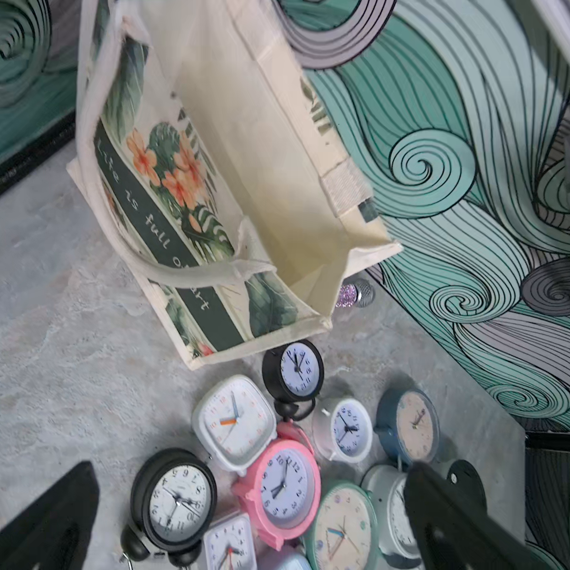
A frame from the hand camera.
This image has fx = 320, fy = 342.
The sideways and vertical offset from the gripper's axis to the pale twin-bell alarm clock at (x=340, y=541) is 122 mm right and 390 mm down.
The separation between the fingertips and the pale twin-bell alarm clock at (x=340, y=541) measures 447 mm.
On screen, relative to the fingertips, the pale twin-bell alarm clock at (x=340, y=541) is lower.
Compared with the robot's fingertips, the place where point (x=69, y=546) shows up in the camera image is lower.
